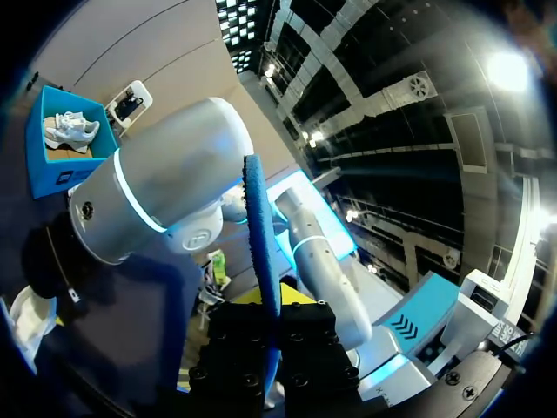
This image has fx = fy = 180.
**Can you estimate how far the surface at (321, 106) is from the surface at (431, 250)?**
631 cm

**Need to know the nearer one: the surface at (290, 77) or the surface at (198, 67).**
the surface at (198, 67)

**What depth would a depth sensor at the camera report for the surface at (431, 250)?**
444 cm

